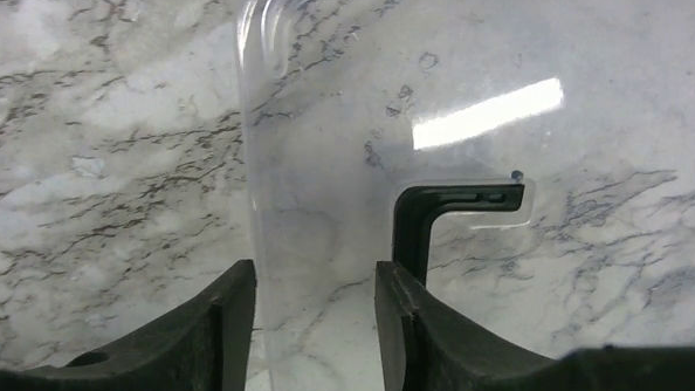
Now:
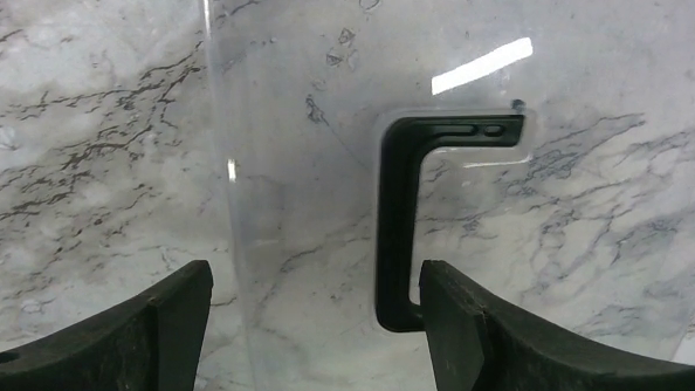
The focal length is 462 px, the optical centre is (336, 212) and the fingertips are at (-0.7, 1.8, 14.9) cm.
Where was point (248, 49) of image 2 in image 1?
[317, 100]
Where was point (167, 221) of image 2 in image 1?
[229, 249]
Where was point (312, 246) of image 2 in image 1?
[360, 278]
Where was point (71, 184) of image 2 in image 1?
[147, 211]
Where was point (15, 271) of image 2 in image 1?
[86, 287]
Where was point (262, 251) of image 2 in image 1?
[309, 280]
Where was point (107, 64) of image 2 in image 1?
[192, 108]
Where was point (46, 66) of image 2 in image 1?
[140, 107]
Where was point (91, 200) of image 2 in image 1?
[163, 226]
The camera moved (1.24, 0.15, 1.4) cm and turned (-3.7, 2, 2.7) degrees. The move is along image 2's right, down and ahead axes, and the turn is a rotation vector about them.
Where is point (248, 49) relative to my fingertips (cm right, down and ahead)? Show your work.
Same point in image 1: (317, 100)
Lens distortion: small
Without the rotation = (317, 100) rotated by (3.7, -2, -2.7) degrees = (294, 69)
Parallax in x = 294 - 248 = 46 px
Pixels from centre = 294 - 336 = -42 px
Depth = (focal length · move right - pixels from centre · move ahead) / parallax = (462 · 1.24 - (-42) · 1.4) / 46 = (572.88 - (-58.8)) / 46 = 631.68 / 46 = 13.7 cm
Right of the camera = (x - centre x) · depth / focal length = (248 - 336) · 13.7 / 462 = -2.6 cm
Down from the camera = (y - centre y) · depth / focal length = (49 - 212) · 13.7 / 462 = -4.8 cm
From the fingertips = (right, down, depth) - fingertips = (-2.6, -4.8, 13.7) - (-0.7, 1.8, 14.9) = (-1.9, -6.6, -1.2) cm
If I closed now, would that point be between the fingertips? no
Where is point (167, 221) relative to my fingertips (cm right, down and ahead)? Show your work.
Same point in image 1: (229, 249)
Lens distortion: small
Without the rotation = (229, 249) rotated by (3.7, -2, -2.7) degrees = (213, 225)
Parallax in x = 213 - 167 = 46 px
Pixels from centre = 213 - 336 = -123 px
Depth = (focal length · move right - pixels from centre · move ahead) / parallax = (462 · 1.24 - (-123) · 1.4) / 46 = (572.88 - (-172.2)) / 46 = 745.08 / 46 = 16.2 cm
Right of the camera = (x - centre x) · depth / focal length = (167 - 336) · 16.2 / 462 = -5.9 cm
Down from the camera = (y - centre y) · depth / focal length = (221 - 212) · 16.2 / 462 = 0.3 cm
From the fingertips = (right, down, depth) - fingertips = (-5.9, 0.3, 16.2) - (-0.7, 1.8, 14.9) = (-5.2, -1.5, 1.3) cm
If I closed now, would that point be between the fingertips? no
